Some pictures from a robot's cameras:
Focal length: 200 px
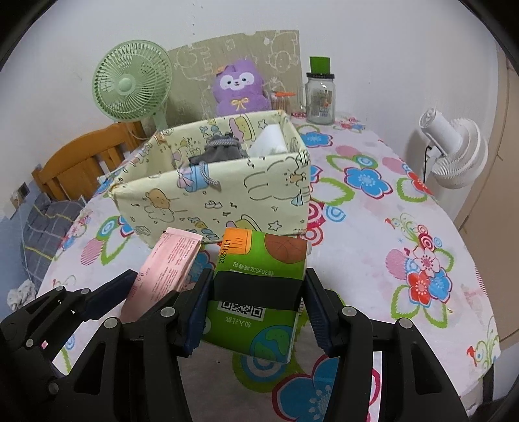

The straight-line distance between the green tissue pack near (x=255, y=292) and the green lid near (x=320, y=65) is five hundred nine millimetres.
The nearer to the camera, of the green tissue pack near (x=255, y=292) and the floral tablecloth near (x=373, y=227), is the green tissue pack.
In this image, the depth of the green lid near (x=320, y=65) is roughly three hundred fifty-four millimetres.
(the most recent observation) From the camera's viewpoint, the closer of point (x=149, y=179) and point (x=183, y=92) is point (x=149, y=179).
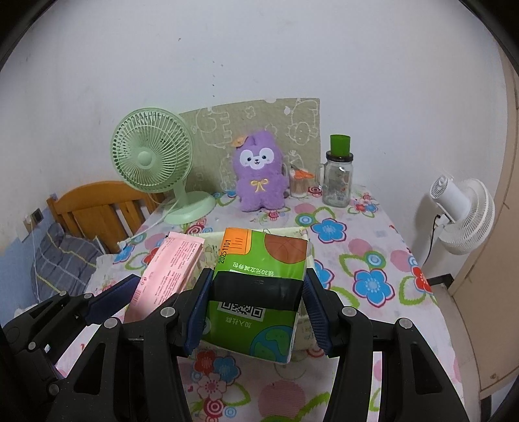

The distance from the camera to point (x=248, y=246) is one hundred fifteen millimetres.
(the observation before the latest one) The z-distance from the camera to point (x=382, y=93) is four hundred seventy-two millimetres.
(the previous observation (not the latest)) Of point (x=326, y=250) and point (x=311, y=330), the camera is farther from point (x=326, y=250).
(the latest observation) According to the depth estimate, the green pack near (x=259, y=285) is one hundred millimetres from the camera.
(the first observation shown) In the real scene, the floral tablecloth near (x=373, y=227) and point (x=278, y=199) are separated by one hundred twenty-eight millimetres, point to point.
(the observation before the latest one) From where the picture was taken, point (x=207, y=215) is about one hundred eighty-four millimetres away.
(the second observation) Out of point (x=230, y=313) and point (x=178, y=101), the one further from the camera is point (x=178, y=101).
